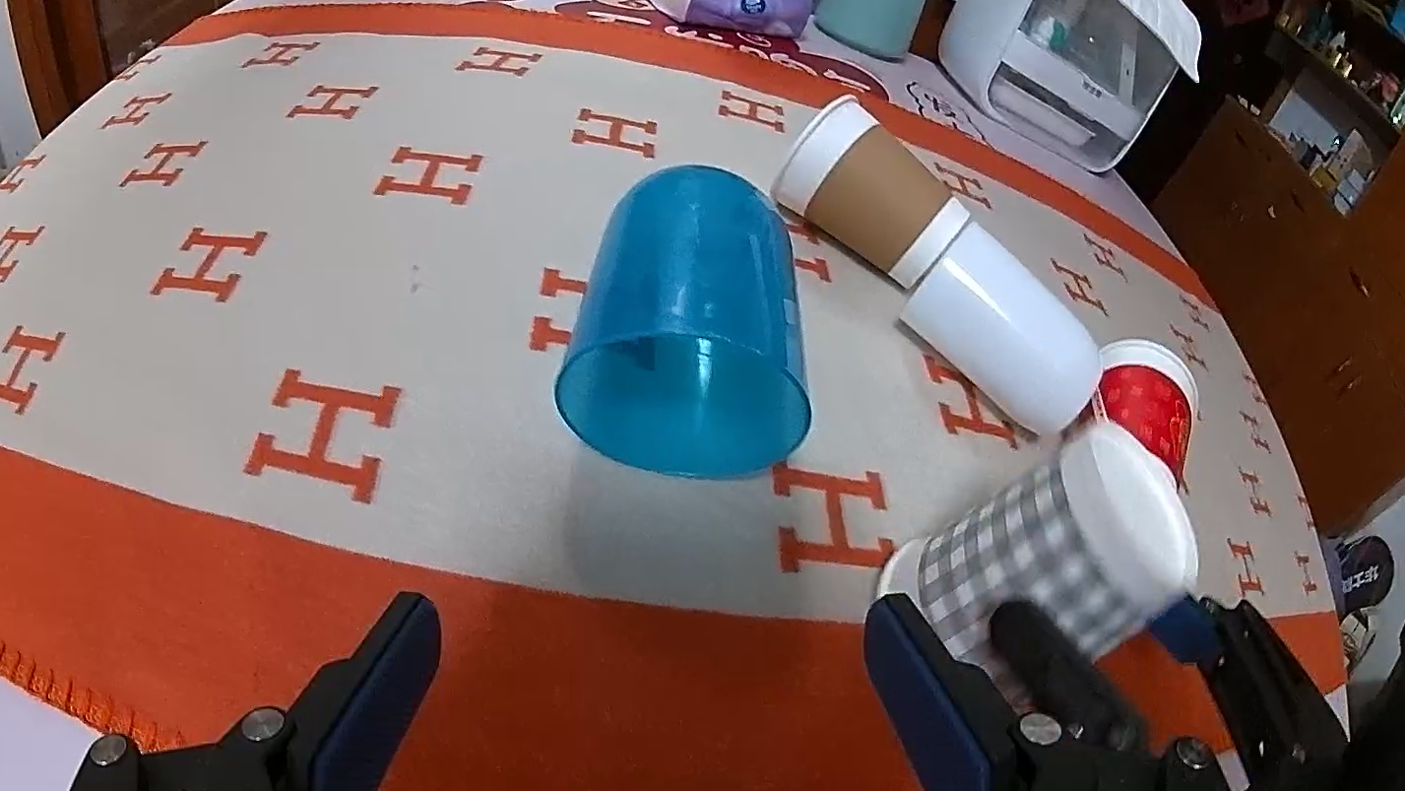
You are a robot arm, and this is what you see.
1. More than 2.9 cm wide: is that true of the blue plastic cup at (683,374)?
Yes.
2. Need depth of the white appliance at (1066,36) from the camera.
42.1 cm.
3. depth of the blue plastic cup at (683,374)
21.2 cm.
4. distance from the white appliance at (1066,36) to the blue plastic cup at (683,374)?
63.8 cm.
